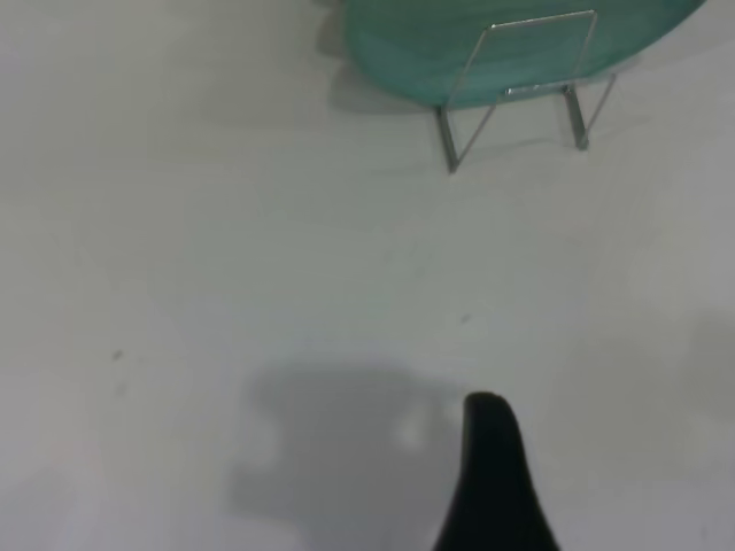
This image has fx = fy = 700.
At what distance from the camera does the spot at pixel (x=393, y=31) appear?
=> 0.411 m
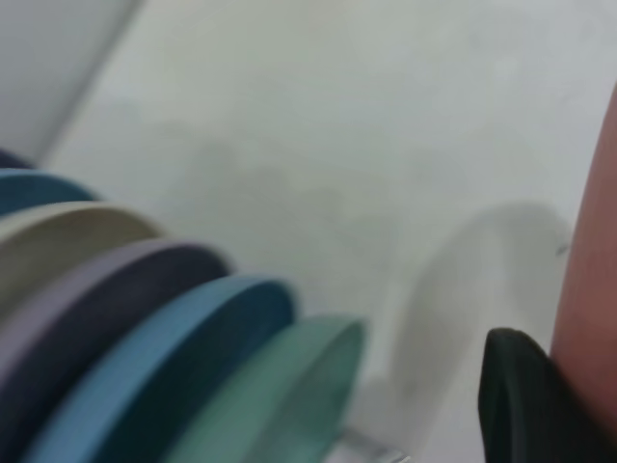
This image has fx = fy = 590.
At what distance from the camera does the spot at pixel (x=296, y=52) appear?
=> 0.436 m
